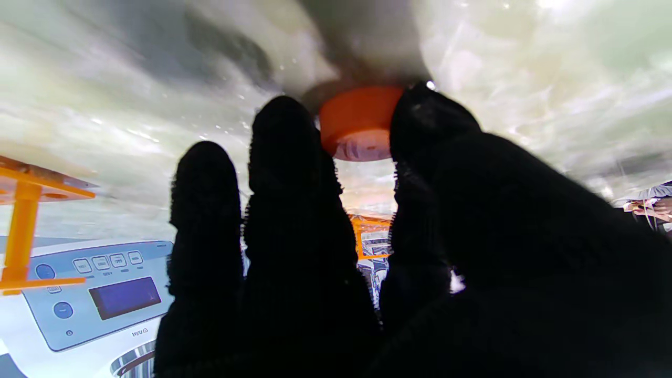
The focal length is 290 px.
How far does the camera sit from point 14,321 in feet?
1.379

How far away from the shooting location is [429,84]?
0.286 ft

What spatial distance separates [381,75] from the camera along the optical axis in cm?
8.2

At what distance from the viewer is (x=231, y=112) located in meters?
0.095

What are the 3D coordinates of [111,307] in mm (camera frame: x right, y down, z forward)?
(-433, 229, 550)

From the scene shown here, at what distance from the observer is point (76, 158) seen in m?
0.126

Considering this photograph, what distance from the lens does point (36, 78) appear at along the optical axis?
7.2 cm

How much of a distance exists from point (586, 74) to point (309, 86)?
0.085 meters

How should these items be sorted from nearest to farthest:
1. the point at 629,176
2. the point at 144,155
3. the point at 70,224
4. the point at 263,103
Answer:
the point at 263,103 < the point at 144,155 < the point at 629,176 < the point at 70,224

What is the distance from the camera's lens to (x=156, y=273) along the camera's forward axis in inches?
25.97

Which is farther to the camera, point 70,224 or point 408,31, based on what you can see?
point 70,224

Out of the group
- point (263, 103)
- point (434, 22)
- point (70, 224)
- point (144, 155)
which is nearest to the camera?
point (434, 22)

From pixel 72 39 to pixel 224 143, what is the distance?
6.2cm

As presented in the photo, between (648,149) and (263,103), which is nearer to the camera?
(263,103)

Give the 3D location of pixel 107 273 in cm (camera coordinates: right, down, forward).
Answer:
(-44.6, 16.5, 55.9)

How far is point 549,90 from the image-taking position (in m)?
0.095

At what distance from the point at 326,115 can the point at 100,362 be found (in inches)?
26.81

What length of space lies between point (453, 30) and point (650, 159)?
0.739 feet

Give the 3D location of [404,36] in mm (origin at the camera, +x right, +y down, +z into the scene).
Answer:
(16, -36, 67)

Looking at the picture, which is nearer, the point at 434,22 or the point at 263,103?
the point at 434,22

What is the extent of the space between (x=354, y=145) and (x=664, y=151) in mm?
216

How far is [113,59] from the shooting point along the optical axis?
0.221 feet

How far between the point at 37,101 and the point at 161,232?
35.1 cm
